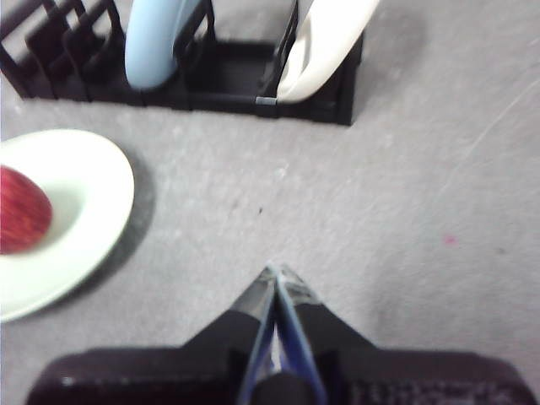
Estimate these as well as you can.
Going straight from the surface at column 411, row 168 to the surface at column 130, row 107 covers 31.6 centimeters.
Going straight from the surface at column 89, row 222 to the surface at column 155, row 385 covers 33.3 centimeters.
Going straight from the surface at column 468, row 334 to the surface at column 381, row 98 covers 25.6 centimeters.
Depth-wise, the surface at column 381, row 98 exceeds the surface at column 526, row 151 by 6.1 centimeters.
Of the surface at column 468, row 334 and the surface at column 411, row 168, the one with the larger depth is the surface at column 411, row 168.
